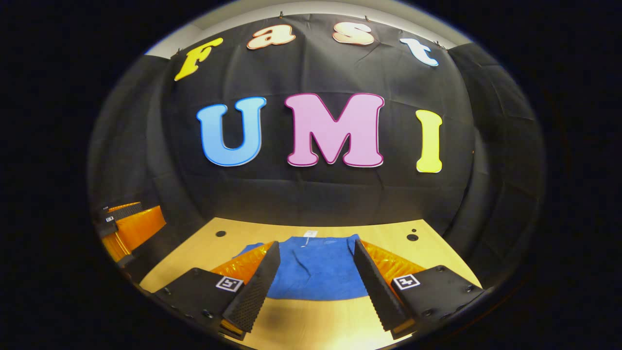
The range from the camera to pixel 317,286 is three hundred fifteen millimetres.
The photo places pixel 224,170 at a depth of six hundred three millimetres.
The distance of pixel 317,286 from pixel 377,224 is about four hundred fifty-five millimetres.
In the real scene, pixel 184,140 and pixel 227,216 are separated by four hundred ninety-seven millimetres, point to point.
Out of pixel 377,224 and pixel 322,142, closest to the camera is pixel 322,142.
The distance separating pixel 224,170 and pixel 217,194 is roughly one hundred fifty-five millimetres.
